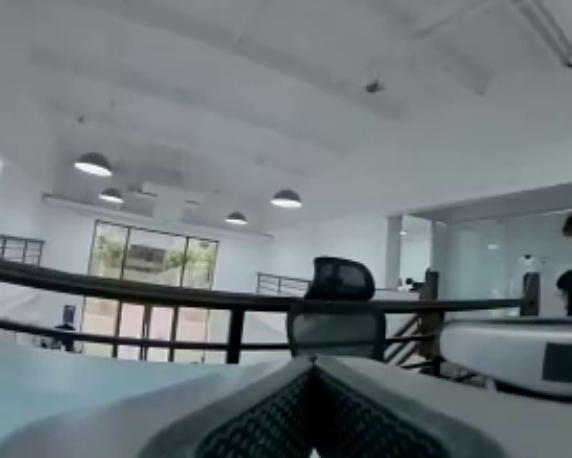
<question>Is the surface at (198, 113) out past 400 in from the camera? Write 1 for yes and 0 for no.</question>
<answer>0</answer>
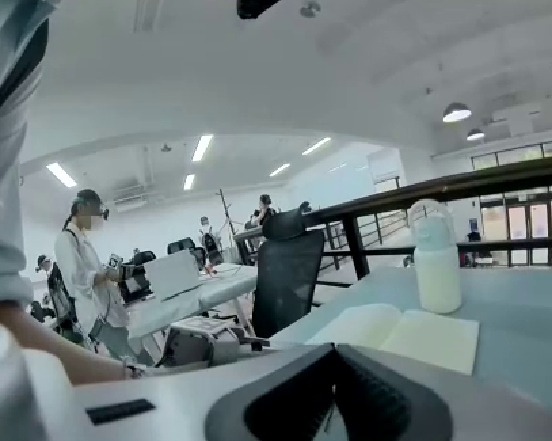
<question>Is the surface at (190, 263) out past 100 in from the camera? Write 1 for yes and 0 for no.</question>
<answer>0</answer>
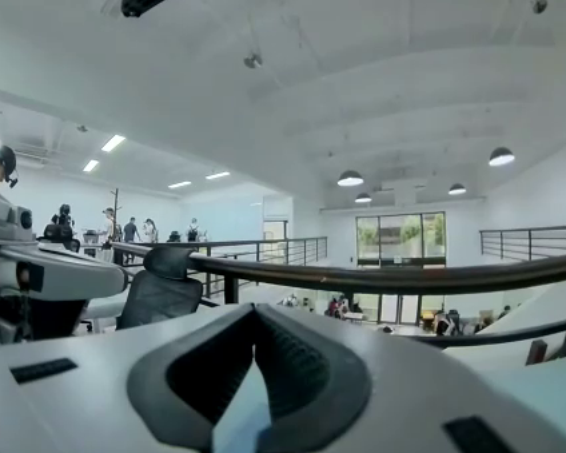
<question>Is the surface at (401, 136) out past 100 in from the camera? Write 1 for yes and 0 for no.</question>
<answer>1</answer>
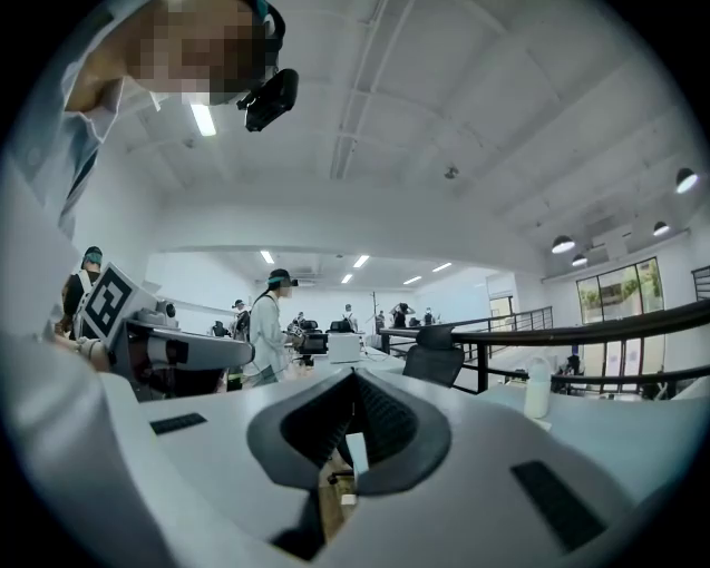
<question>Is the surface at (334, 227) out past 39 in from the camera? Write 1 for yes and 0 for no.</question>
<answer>1</answer>
